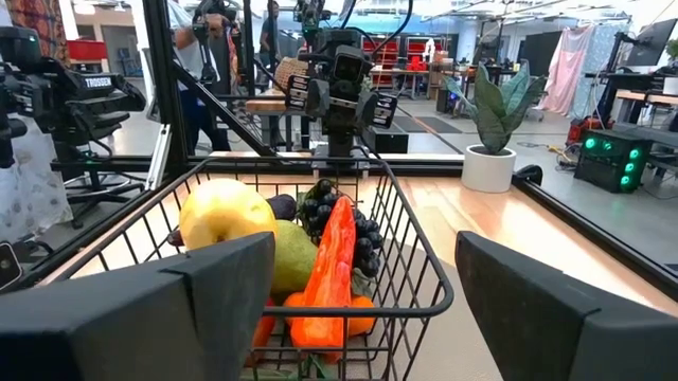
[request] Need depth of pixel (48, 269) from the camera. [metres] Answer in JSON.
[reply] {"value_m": 0.422}
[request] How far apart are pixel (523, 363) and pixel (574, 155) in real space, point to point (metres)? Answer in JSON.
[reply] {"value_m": 4.272}
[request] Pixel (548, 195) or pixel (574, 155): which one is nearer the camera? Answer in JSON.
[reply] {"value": "pixel (548, 195)"}
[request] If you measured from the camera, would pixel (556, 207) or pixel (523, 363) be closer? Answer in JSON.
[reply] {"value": "pixel (523, 363)"}
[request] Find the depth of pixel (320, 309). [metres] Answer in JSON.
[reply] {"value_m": 0.179}
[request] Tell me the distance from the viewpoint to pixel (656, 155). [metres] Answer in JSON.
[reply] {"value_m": 2.953}
